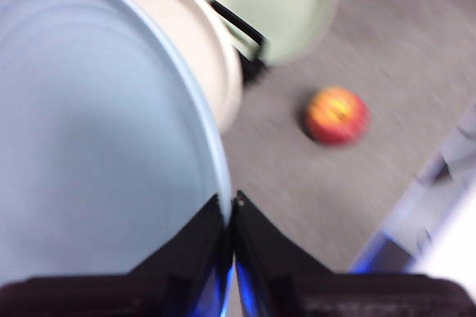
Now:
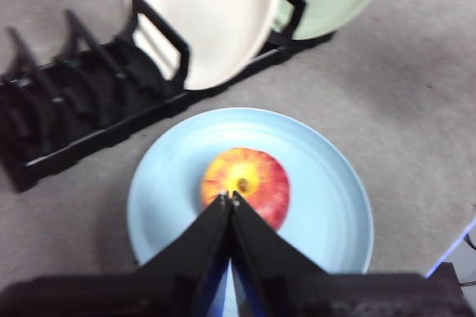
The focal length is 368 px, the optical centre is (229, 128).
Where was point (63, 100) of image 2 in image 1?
hidden
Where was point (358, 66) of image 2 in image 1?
[323, 70]
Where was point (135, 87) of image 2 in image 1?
hidden
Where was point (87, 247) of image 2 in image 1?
hidden
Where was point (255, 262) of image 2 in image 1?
on the gripper
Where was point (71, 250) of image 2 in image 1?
hidden
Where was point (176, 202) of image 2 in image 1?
hidden
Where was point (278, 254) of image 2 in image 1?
on the gripper
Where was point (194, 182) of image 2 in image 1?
hidden
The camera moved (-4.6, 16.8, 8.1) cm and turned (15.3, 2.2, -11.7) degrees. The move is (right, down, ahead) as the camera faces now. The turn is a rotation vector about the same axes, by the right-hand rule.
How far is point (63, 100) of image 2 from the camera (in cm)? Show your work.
In image 1: hidden, so can't triangulate
Estimated depth ≈ 36.6 cm
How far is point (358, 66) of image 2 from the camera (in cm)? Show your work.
In image 1: (323, 70)
Lens distortion: small
With the camera's turn undone = (323, 70) rotated by (-15.3, -2.2, 11.7) degrees = (308, 187)
Parallax in y = 187 - 66 = 121 px
Pixels from centre = 187 - 128 = 59 px
Depth = (focal length × move down - pixels from centre × move ahead) / parallax = (368 × 16.8 - 59 × 8.1) / 121 = (6182.4 - 477.9) / 121 = 5704.5 / 121 = 47.1 cm
